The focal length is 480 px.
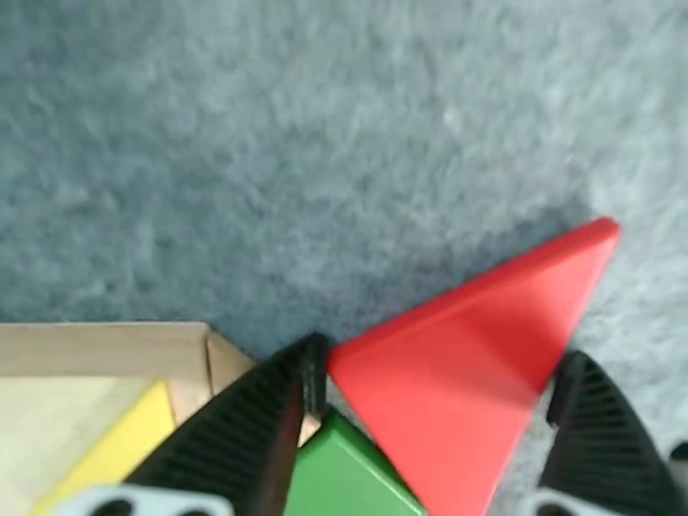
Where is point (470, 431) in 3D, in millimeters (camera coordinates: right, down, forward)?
(28, 42, 116)

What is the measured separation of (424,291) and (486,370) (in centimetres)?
2.2

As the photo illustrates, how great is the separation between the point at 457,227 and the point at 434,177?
1.2cm

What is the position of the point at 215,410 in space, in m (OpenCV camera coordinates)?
(-0.026, 0.028, 0.091)

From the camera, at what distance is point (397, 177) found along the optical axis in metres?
0.10

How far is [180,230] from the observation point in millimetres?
106

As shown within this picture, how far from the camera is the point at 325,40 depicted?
91mm

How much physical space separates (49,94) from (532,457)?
0.460ft

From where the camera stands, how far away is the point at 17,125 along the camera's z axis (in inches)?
3.89

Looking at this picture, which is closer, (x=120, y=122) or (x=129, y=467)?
(x=120, y=122)

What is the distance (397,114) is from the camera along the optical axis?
0.10m

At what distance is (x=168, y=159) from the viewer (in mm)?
100

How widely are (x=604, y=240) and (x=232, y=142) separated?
0.08 meters

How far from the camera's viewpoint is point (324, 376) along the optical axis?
4.39 inches

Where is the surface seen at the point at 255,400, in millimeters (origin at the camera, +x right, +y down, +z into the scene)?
(-20, 28, 95)

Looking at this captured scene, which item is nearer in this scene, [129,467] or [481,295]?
[481,295]

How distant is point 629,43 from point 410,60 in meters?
0.04

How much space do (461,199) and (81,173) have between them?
0.263ft

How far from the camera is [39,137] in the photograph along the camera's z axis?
0.10 m

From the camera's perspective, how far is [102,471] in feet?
0.40

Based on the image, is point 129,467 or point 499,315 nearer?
point 499,315
